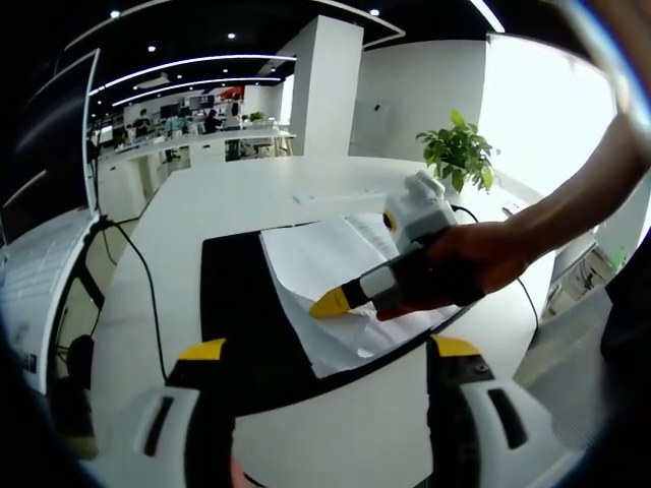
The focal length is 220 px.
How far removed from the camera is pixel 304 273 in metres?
0.319

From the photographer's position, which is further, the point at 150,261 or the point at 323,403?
the point at 150,261

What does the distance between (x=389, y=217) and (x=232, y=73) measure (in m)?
7.342

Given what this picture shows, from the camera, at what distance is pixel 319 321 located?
249 millimetres

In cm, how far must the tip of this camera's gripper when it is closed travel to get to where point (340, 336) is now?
12.8

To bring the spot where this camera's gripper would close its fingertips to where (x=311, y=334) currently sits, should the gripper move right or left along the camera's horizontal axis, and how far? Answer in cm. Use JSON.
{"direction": "left", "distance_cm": 2.3}

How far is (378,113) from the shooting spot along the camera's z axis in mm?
2861

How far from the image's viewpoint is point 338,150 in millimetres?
2973

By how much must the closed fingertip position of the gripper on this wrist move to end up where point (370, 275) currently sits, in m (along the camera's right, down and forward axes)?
(0.036, -0.029, 0.081)

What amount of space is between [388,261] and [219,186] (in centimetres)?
61.6

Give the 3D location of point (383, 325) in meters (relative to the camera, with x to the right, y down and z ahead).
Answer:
(0.069, 0.102, 0.247)

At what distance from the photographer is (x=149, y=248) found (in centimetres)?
32.1

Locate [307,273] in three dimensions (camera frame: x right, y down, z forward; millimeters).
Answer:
(-31, 45, 319)

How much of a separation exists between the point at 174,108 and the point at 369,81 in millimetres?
4575

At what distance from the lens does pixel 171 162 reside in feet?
12.571

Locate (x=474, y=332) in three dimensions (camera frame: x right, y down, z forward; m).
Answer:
(0.214, 0.130, 0.240)

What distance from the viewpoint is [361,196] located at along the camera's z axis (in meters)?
0.624

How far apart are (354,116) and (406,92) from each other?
44.61 inches

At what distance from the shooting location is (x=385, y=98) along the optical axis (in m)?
2.721

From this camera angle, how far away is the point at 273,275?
1.021 feet

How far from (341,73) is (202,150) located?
6.723ft

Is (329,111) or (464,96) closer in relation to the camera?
(464,96)

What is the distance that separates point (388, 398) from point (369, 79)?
4.048 meters

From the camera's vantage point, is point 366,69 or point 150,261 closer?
point 150,261

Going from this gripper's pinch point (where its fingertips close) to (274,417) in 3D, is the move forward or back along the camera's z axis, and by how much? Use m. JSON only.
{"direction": "forward", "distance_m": 0.031}

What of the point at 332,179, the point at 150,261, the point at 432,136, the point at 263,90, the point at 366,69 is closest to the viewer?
the point at 150,261

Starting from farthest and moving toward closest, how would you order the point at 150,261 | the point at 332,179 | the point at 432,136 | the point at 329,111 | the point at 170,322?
the point at 329,111, the point at 432,136, the point at 332,179, the point at 150,261, the point at 170,322
